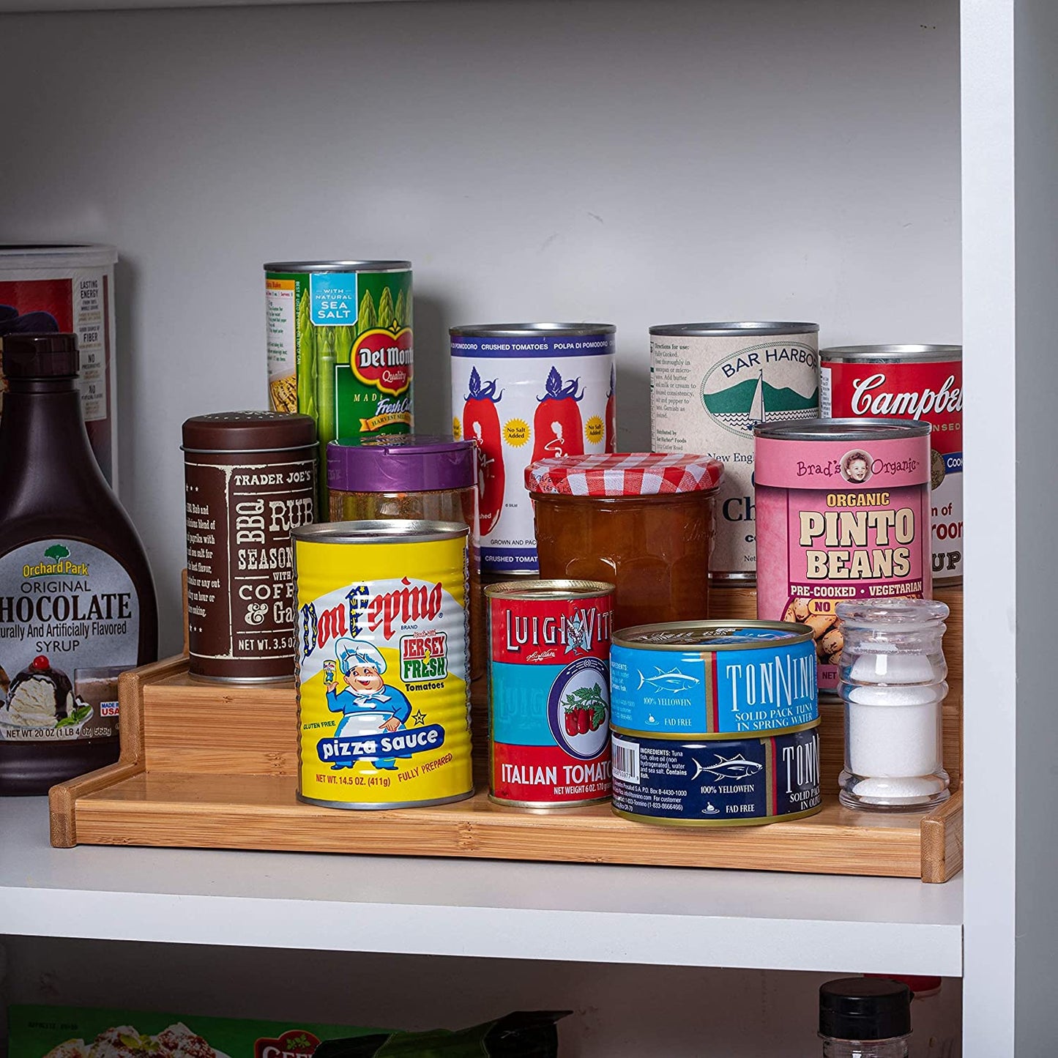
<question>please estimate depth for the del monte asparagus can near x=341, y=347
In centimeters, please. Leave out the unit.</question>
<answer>114.4</answer>
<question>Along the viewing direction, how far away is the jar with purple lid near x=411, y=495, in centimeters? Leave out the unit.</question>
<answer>109.7</answer>
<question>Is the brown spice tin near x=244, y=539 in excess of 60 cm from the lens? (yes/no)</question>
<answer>yes</answer>
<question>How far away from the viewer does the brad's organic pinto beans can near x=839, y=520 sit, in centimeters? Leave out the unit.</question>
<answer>104.1</answer>
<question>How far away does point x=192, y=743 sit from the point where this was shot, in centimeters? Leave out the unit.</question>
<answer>113.2</answer>
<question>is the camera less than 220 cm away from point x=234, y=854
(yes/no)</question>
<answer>yes</answer>
